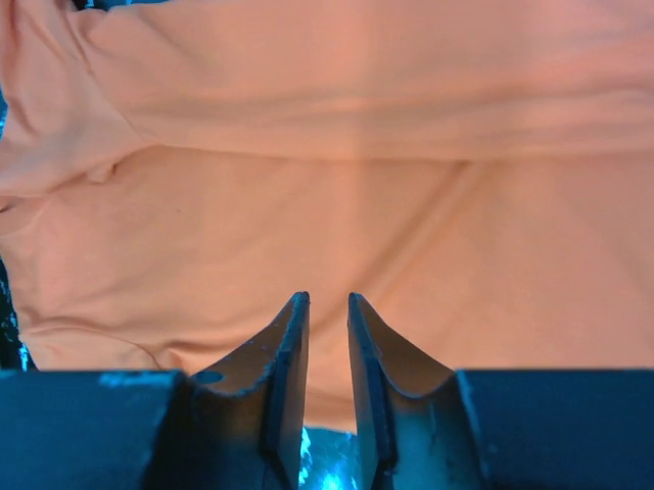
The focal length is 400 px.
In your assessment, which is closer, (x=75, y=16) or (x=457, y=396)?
(x=457, y=396)

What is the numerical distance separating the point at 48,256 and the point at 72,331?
0.074m

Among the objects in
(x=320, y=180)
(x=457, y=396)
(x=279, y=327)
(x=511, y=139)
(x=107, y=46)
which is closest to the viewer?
(x=457, y=396)

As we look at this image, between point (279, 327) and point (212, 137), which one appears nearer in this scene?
point (279, 327)

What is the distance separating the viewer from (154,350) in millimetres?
346

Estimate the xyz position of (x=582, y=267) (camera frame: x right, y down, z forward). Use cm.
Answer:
(14.6, 1.1, 23.0)

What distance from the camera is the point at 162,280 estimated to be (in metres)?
0.337

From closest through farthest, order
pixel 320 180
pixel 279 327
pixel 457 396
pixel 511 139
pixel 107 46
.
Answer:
pixel 457 396 → pixel 279 327 → pixel 511 139 → pixel 320 180 → pixel 107 46

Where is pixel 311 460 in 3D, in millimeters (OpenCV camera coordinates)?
(-16, 167, 314)

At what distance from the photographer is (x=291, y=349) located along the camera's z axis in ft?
0.304

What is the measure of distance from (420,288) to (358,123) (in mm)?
116

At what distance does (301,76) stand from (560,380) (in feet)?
0.892

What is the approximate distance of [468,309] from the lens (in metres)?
0.255

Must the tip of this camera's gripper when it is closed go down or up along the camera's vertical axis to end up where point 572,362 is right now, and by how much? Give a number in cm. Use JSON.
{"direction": "down", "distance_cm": 4.9}

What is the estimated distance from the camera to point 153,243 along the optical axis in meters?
0.335

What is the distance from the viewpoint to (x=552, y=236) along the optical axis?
0.763ft

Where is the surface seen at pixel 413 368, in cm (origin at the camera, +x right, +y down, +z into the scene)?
(1.6, 2.3, 7.9)

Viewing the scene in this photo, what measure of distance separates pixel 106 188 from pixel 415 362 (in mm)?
347

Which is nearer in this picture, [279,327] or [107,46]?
[279,327]

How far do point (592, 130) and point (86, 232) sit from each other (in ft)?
1.297

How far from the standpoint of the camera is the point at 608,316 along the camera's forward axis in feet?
0.750

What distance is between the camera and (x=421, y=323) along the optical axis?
267 millimetres

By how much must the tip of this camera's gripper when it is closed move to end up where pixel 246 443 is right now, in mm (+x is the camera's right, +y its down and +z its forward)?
(-9, 6, -96)

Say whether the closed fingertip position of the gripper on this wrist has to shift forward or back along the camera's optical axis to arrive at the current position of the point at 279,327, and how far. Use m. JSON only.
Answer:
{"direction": "back", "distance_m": 0.042}

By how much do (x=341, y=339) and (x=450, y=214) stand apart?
116mm

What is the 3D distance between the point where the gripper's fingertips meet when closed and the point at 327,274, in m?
0.136

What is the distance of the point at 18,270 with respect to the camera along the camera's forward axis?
38.8cm
